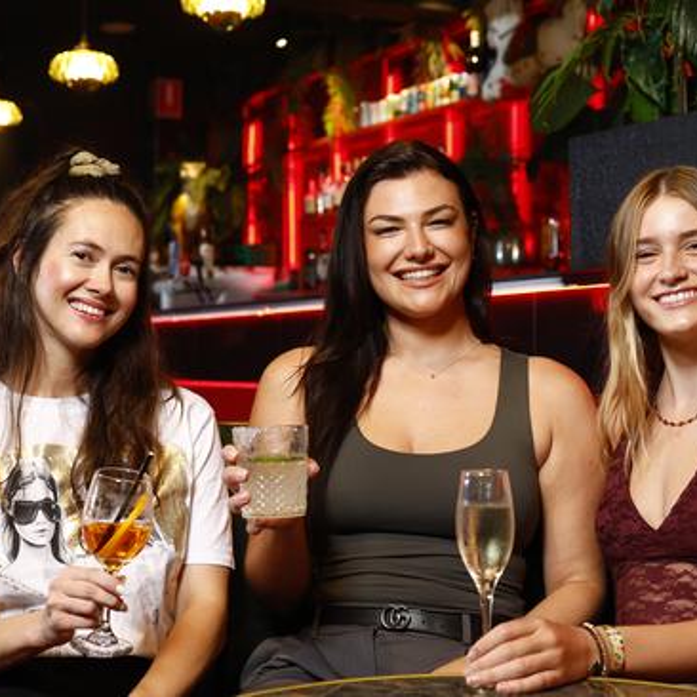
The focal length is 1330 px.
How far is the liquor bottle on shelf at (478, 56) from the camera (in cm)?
716.0
